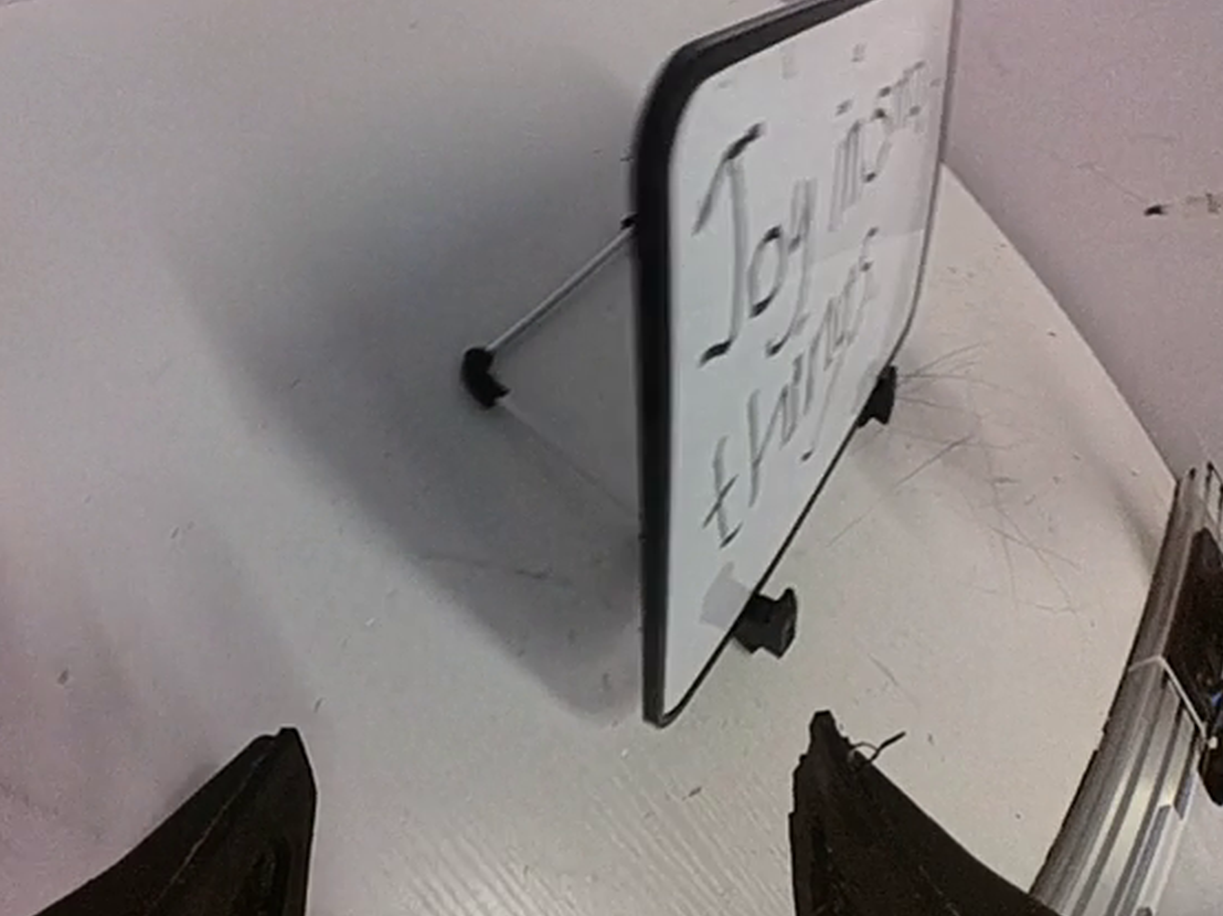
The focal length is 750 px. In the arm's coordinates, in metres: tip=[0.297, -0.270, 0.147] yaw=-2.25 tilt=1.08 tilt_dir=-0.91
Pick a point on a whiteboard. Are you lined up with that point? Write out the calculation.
Whiteboard: pixel (789, 142)
Spot straight below the gripper: (370, 801)
Gap right in the picture ≈ 0.045 m
Gap up in the picture ≈ 0.126 m
Picture right, in the arm's axes = (cos(yaw), sin(yaw)) = (cos(-2.25), sin(-2.25)) = (-0.628, -0.778)
Picture up, in the arm's axes = (-sin(yaw), cos(yaw)) = (0.778, -0.628)
Move = gap right × picture right + gap up × picture up = 0.045 × (-0.628, -0.778) + 0.126 × (0.778, -0.628) = (0.070, -0.114) m
Goal = tip + move = (0.297, -0.270) + (0.070, -0.114) = (0.367, -0.384) m
Length of the move = √(0.070² + (-0.114)²) = 0.134 m
Lined up (within 0.02 m)? 0.134 ≥ 0.02, so no
